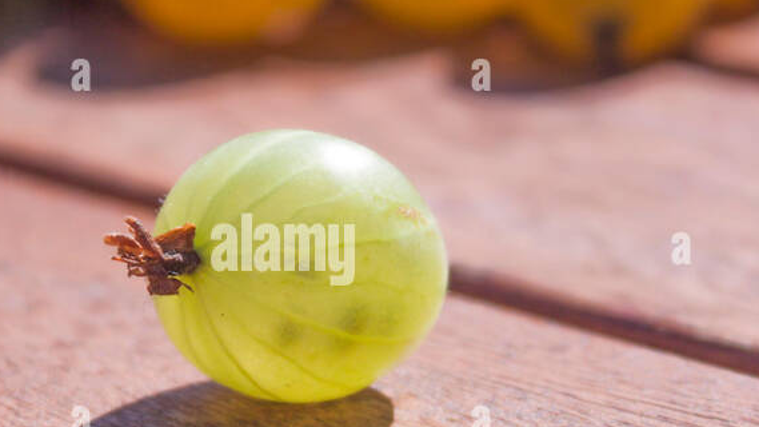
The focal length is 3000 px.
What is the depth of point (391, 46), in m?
0.29
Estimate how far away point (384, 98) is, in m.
0.28
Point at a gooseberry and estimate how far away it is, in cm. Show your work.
Pixel: (294, 264)
Edge pixels: (115, 250), (446, 279)
Size in the image = √((446 − 115)² + (279 − 250)²) = 332 px
Actual size ≈ 2.2 cm
Distance = focal length × actual size ÷ size in the image = 3000 × 2.2 ÷ 332 = 19.9 cm
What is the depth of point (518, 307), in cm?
22.9
